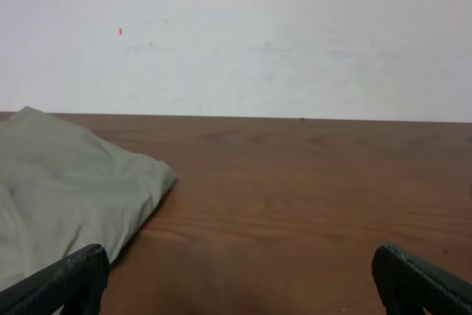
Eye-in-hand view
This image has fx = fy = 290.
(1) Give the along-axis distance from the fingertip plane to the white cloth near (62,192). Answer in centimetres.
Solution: About 16 cm.
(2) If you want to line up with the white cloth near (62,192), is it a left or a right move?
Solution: Left.
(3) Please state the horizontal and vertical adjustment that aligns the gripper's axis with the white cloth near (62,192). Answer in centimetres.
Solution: 17 cm left / 8 cm down.
